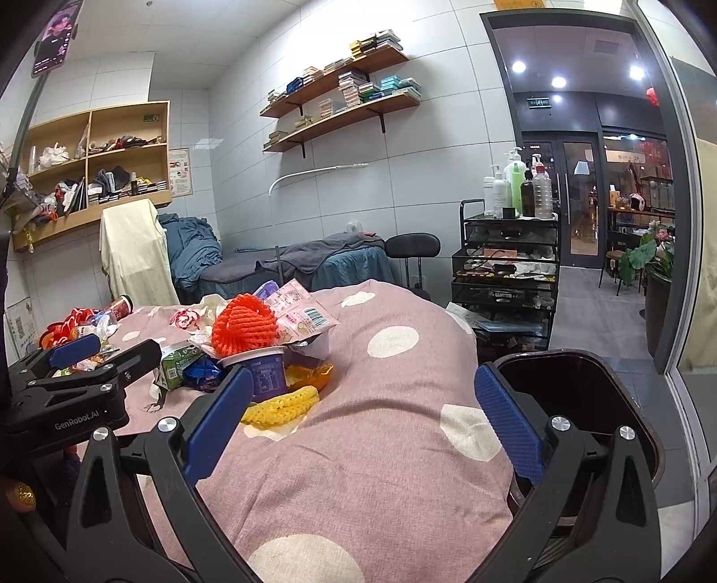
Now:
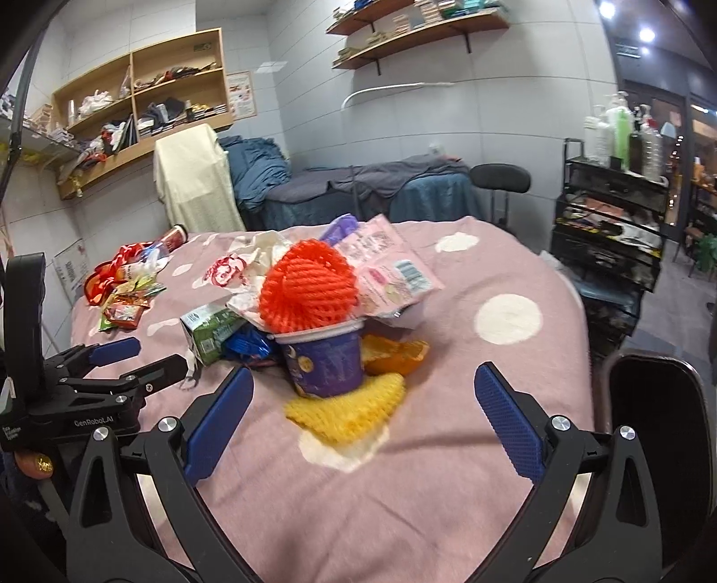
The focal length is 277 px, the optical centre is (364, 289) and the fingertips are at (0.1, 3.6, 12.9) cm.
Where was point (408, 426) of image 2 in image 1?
[319, 409]
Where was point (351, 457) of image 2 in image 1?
[280, 433]
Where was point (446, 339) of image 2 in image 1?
[348, 363]
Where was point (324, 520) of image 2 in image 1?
[262, 459]
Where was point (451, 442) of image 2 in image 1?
[347, 412]
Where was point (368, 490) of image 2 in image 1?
[292, 443]
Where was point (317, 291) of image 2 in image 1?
[251, 326]
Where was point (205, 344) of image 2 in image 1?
[170, 371]
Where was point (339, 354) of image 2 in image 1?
[268, 370]
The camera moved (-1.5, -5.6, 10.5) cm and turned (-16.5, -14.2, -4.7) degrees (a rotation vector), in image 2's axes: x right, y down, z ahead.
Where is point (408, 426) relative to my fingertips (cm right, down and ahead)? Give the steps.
In image 1: (319, 409)
Lens distortion: large, but it has little effect on this depth
Corrected for the turn = (319, 409) rotated by (16.5, 14.2, 4.7) degrees = (384, 321)
Disparity in y = 321 - 426 = -105 px
Pixels from centre = 321 - 289 = 32 px
Depth = (focal length · move down - pixels from centre · move ahead) / disparity = (277 · (-5.6) - 32 · 10.5) / (-105) = (-1551.2 - 336) / (-105) = -1887.2 / (-105) = 18.0 cm
Right of the camera ≈ 3.2 cm
Down from the camera ≈ 9.8 cm
Offset = (right, down, depth) - fingertips = (3.2, 9.8, 18.0) - (0.1, 3.6, 12.9) = (3.1, 6.2, 5.1) cm
Between the fingers? no
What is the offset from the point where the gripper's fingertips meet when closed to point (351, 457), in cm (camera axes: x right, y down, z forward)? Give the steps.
In image 1: (280, 433)
Lens distortion: large, but it has little effect on this depth
Corrected for the turn = (280, 433) rotated by (16.5, 14.2, 4.7) degrees = (349, 335)
Disparity in y = 335 - 457 = -122 px
Pixels from centre = 335 - 289 = 46 px
Depth = (focal length · move down - pixels from centre · move ahead) / disparity = (277 · (-5.6) - 46 · 10.5) / (-122) = (-1551.2 - 483) / (-122) = -2034.2 / (-122) = 16.7 cm
Right of the camera ≈ -0.9 cm
Down from the camera ≈ 11.7 cm
Offset = (right, down, depth) - fingertips = (-0.9, 11.7, 16.7) - (0.1, 3.6, 12.9) = (-1.0, 8.1, 3.8) cm
Between the fingers? no
